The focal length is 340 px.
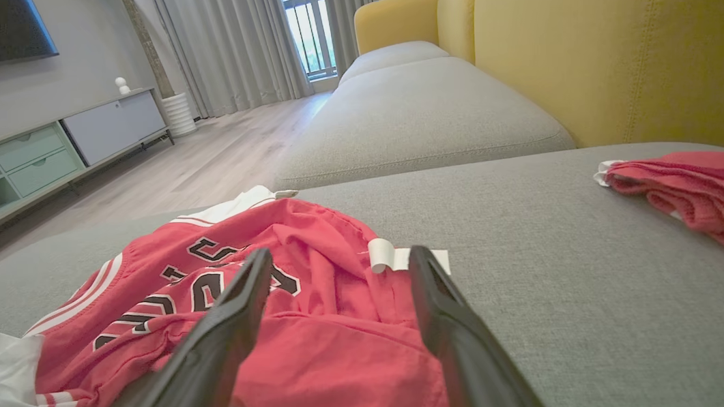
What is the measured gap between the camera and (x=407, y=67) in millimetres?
1320

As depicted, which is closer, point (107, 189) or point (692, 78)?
point (692, 78)

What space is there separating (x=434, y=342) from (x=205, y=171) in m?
2.12

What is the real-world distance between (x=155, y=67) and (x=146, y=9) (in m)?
0.69

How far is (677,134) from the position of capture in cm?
48.9

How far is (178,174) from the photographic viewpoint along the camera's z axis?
202.2 cm

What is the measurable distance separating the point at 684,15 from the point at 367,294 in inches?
20.82

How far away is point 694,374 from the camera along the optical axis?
0.517 ft

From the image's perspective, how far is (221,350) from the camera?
0.07 m

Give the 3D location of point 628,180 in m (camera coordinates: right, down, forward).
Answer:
(0.215, -0.018, 0.284)

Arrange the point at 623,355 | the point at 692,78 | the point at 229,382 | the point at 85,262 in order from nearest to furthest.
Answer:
1. the point at 229,382
2. the point at 623,355
3. the point at 85,262
4. the point at 692,78

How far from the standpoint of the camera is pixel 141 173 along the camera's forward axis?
2.23 m

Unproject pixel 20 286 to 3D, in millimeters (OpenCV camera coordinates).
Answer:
(-407, 97, 351)

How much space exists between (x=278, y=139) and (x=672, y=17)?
2098mm

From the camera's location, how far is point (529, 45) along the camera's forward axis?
0.81 metres

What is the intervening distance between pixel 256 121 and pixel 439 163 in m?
2.73

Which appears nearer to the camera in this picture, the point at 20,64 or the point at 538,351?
the point at 538,351

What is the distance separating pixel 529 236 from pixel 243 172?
1.71m

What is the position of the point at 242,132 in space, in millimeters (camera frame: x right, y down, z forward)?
(-967, -574, 2700)

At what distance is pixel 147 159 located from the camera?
258.4 centimetres

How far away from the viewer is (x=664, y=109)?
482 millimetres

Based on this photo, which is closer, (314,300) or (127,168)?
(314,300)

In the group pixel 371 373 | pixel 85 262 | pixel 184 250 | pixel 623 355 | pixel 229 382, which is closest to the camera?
pixel 229 382
